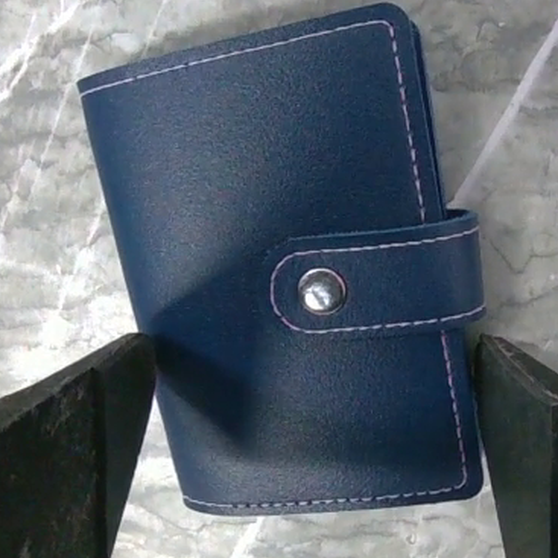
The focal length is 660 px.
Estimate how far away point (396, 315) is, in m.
0.130
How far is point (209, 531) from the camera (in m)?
0.184
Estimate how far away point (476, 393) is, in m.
0.140
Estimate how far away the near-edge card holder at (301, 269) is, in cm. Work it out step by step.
Actual size: about 10.3 cm
Edges: (248, 36), (364, 508)
Size in pixels = sqrt((364 - 248)^2 + (508 - 36)^2) = 486 px
Depth = focal length * actual size / size in pixels = 660 * 10.3 / 486 = 14.0 cm
